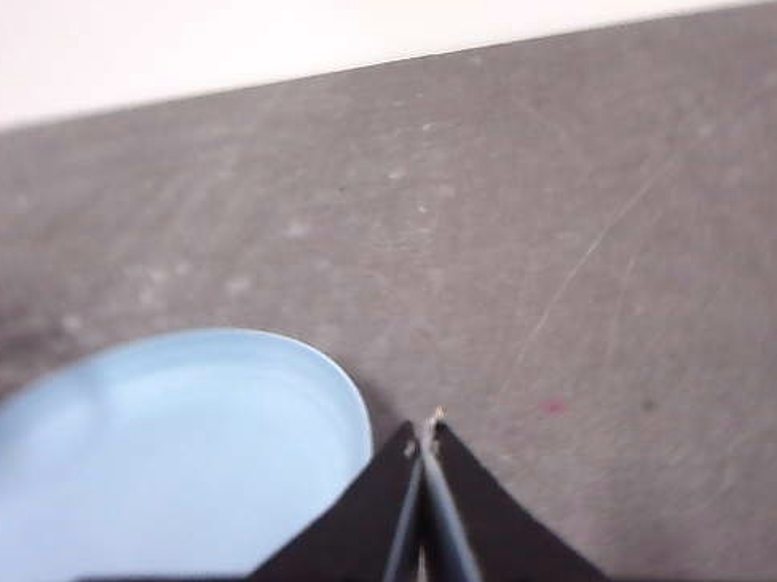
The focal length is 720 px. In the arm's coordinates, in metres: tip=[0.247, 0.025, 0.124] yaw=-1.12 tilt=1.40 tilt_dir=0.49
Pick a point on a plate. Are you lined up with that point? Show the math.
Plate: pixel (171, 463)
Where the gripper would land if it went straight down: below the image
Offset right in the image ≈ -0.131 m
Offset up in the image ≈ 0.130 m
Image right, in the arm's axes = (cos(yaw), sin(yaw)) = (cos(-1.12), sin(-1.12)) = (0.436, -0.900)
Image up, in the arm's axes = (-sin(yaw), cos(yaw)) = (0.900, 0.436)
Move = offset right × image right + offset up × image up = -0.131 × (0.436, -0.900) + 0.130 × (0.900, 0.436) = (0.060, 0.175) m
Goal = tip + move = (0.247, 0.025) + (0.060, 0.175) = (0.307, 0.200) m
Distance to move = √(0.060² + 0.175²) = 0.185 m
Lined up (within 0.02 m)? 0.185 ≥ 0.02, so no
